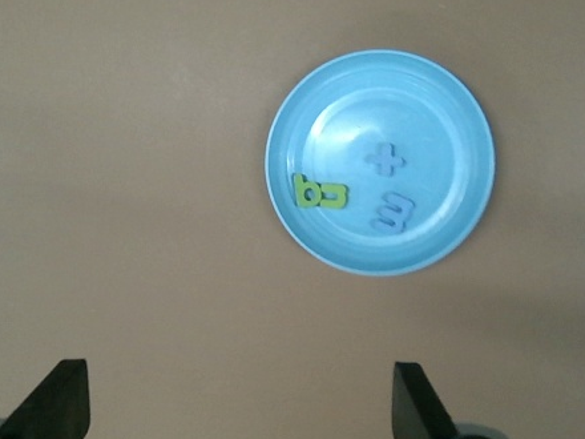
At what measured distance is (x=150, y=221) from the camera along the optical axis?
0.536m

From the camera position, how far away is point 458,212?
454mm

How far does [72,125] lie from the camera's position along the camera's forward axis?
54.1 centimetres

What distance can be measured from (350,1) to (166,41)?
0.186 metres

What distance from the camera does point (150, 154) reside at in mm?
526

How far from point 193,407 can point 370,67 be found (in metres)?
0.390

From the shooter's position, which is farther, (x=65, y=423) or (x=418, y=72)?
(x=418, y=72)

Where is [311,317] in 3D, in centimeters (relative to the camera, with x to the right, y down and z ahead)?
(1.8, 9.5, 51.2)

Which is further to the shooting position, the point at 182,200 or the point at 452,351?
the point at 182,200

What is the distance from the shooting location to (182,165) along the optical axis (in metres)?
0.521

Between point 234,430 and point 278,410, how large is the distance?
0.179ft

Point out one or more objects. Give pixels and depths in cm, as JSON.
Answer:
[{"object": "blue plate", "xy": [380, 162], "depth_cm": 47.2}]

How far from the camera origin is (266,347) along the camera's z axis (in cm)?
52.6

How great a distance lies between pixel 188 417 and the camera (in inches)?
21.81

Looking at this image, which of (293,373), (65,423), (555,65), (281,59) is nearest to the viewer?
(65,423)

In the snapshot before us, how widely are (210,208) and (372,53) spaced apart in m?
0.216

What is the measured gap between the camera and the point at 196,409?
551mm

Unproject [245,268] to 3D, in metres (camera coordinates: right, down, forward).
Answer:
(-0.048, 0.048, 0.520)
